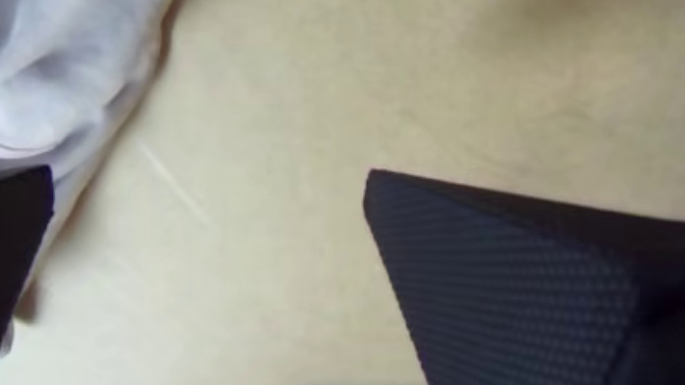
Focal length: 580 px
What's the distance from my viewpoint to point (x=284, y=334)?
20.3 centimeters
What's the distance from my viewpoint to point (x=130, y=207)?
18.1 centimeters
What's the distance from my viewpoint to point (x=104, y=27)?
12.9 centimeters
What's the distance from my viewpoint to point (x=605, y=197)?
15.3 centimeters
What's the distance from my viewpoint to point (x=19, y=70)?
13.3 centimeters
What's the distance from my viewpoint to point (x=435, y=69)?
13.8 centimeters
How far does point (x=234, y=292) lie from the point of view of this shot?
19.5 centimeters
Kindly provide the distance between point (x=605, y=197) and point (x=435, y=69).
6.5 centimeters
